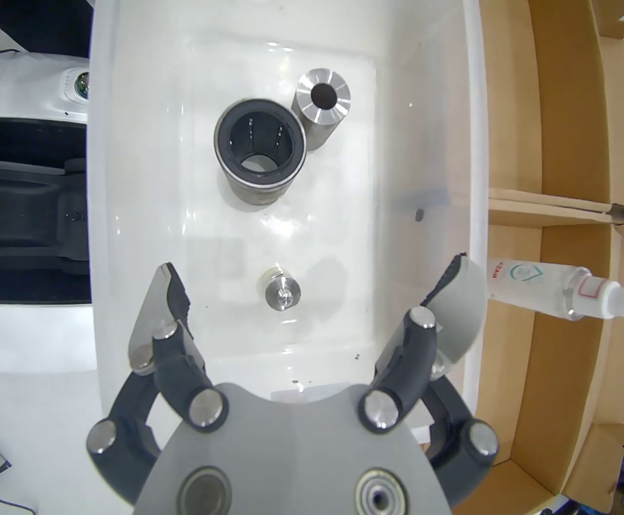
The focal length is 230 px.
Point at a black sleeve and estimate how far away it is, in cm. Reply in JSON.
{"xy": [261, 151], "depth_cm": 18.1}
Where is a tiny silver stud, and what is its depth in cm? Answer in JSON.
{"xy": [282, 294], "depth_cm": 15.9}
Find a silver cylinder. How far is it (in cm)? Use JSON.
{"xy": [321, 104], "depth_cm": 15.6}
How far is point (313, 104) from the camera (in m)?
0.15
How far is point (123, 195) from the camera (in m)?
0.12
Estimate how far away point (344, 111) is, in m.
0.15
